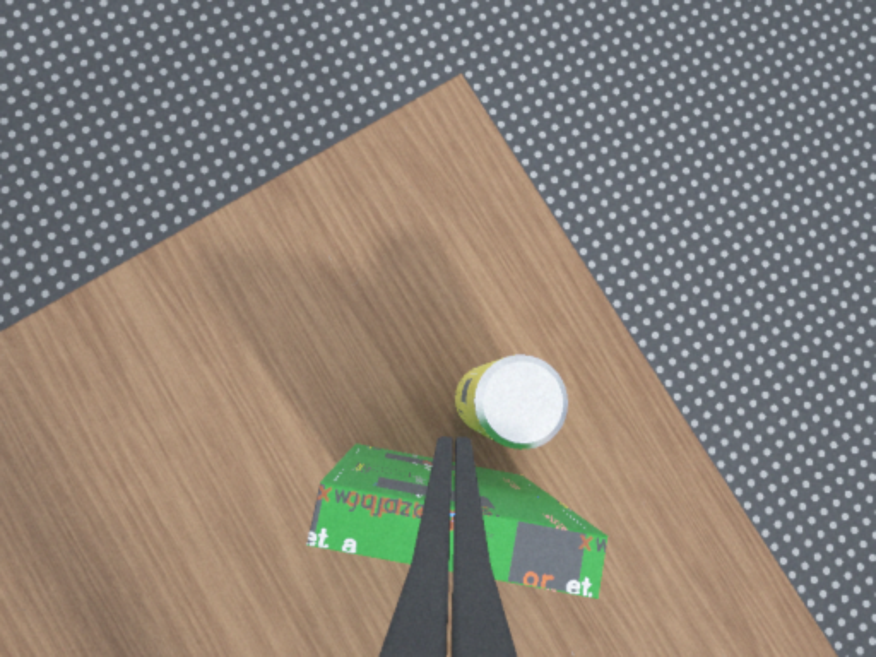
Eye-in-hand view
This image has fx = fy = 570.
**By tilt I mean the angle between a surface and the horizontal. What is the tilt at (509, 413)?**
Approximately 0°

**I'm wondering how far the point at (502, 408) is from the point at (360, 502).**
Approximately 10.1 cm

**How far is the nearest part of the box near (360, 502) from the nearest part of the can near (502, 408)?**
Approximately 2.6 cm

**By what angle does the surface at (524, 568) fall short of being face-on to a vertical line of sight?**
Approximately 0°

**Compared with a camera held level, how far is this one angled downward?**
Approximately 83°

